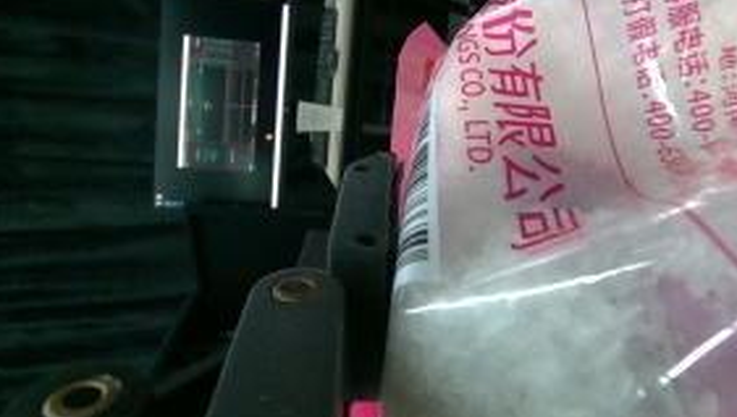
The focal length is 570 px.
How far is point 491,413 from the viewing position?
76 mm

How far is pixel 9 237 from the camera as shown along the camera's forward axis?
6.676 ft

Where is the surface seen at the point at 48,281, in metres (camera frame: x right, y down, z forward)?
(-1.103, 0.255, 2.069)

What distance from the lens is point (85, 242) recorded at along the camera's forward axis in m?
2.060

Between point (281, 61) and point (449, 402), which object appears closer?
point (449, 402)

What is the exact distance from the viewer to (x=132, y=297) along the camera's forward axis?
6.889 feet

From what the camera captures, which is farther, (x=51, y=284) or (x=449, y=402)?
(x=51, y=284)

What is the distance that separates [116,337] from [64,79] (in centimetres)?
90.4

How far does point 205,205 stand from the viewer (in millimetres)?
1770

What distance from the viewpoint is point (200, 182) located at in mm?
1761

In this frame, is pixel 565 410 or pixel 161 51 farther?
pixel 161 51

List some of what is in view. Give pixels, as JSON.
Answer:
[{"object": "bag", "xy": [675, 218]}]

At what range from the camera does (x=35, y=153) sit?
2.000m

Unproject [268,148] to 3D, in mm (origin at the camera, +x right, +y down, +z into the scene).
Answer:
(-299, -184, 1769)

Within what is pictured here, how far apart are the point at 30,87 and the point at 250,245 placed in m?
0.910

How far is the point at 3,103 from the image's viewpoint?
1.967m

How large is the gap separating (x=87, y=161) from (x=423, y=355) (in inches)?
85.46

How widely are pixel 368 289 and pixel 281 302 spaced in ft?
0.052
